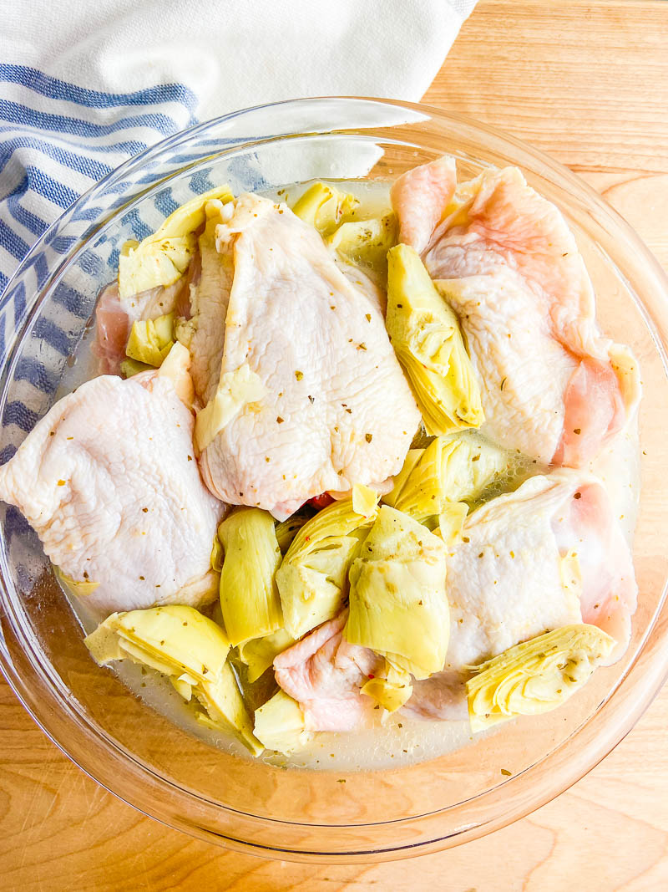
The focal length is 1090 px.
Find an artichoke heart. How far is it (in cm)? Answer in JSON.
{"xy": [430, 346], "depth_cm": 43.1}
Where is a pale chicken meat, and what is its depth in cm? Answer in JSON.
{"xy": [298, 371], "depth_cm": 42.6}
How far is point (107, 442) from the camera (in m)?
0.43
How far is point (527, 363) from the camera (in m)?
0.44
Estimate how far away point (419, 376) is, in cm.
43.5
